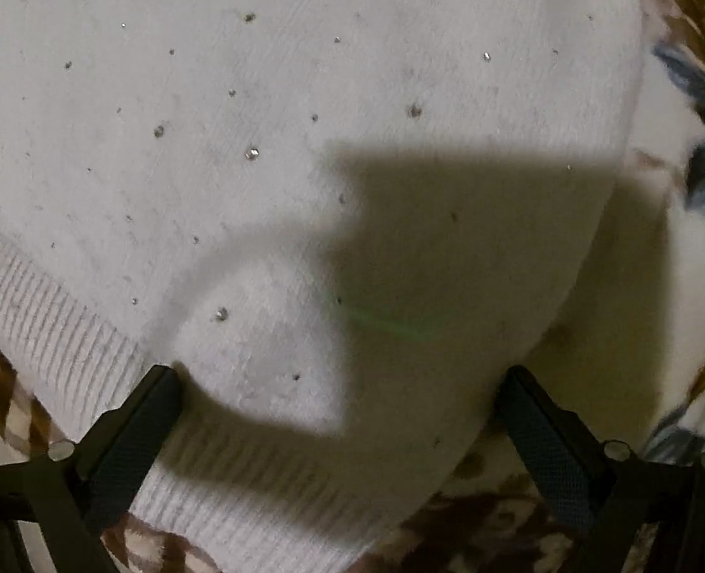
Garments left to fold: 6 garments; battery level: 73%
Q: Depth to the white knit sweater at pixel (x=257, y=91), please. Measure in centimeters.
A: 9.8 cm
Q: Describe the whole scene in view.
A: An off-white knit garment dotted with small shiny studs lies on fabric with a brown, cream and blue-grey pattern. Two dark gripper fingers reach in from the lower corners, and a broad shadow falls across the cloth.
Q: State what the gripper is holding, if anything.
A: The gripper is not holding anything; its jaws are open.
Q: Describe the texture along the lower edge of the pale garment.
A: Ribbed knit lines
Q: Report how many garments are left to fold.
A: There are 6 garments left to fold.
